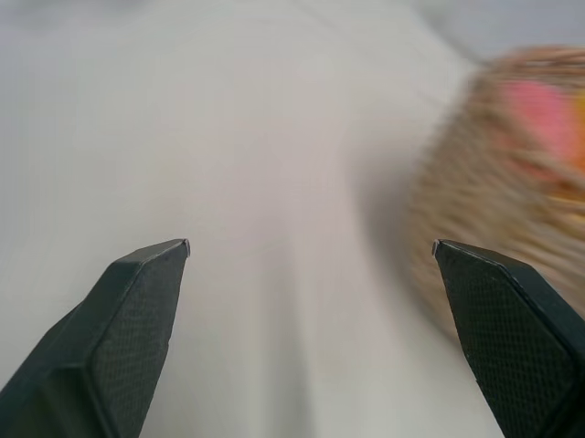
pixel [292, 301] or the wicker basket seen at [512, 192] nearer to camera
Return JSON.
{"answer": "wicker basket seen at [512, 192]"}

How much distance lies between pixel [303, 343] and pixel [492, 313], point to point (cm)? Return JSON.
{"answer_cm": 12.0}

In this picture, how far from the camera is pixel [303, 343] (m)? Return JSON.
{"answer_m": 0.181}

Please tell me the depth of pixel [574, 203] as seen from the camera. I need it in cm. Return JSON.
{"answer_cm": 12.2}

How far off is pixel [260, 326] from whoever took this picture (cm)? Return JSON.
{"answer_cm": 18.2}

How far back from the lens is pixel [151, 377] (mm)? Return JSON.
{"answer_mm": 74}

